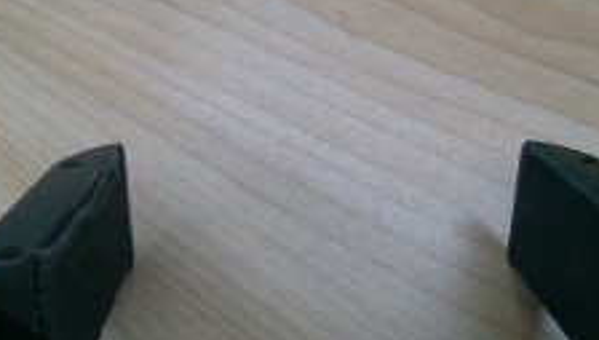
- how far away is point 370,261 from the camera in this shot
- About 108 mm
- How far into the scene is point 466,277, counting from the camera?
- About 107 mm
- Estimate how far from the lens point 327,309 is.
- About 104 mm
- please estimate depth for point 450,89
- About 125 mm
